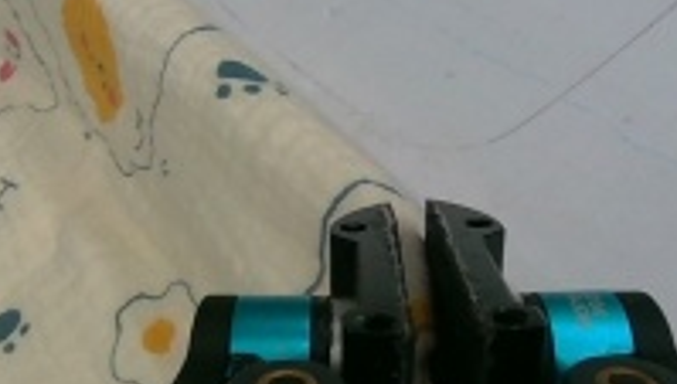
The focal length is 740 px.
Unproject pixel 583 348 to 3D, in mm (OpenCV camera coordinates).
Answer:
(26, 17, 77)

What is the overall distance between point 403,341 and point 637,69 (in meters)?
0.14

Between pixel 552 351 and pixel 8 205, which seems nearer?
pixel 552 351

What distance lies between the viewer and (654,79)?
185mm

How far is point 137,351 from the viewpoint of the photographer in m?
0.17

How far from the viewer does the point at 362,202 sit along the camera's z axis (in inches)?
4.76

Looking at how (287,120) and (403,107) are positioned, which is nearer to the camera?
(287,120)

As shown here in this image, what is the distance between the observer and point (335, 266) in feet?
0.32

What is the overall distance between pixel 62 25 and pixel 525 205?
13.8cm

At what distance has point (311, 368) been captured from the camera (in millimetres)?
70

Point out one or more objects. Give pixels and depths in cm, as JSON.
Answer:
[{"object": "cloth", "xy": [35, 175], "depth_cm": 22.6}]

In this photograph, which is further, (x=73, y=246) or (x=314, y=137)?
(x=73, y=246)

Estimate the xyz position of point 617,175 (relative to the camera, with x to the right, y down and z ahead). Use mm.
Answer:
(64, -4, 171)

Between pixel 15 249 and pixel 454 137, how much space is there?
127 mm

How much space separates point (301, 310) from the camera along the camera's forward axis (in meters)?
0.08

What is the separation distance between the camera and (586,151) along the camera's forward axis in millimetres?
177

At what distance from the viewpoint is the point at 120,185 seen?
20.5 centimetres

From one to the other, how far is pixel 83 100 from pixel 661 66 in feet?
0.51
